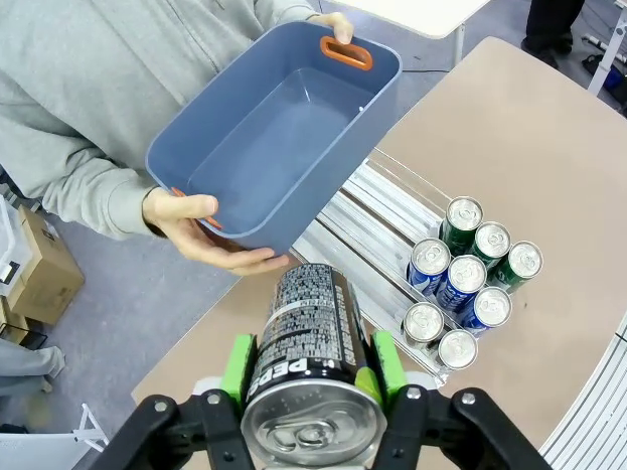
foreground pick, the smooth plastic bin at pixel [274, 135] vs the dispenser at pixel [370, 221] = smooth plastic bin
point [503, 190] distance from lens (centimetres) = 61
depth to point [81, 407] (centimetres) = 149
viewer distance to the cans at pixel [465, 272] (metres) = 0.44
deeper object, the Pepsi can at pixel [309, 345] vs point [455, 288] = point [455, 288]
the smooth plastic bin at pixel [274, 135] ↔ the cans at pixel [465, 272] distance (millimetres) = 316
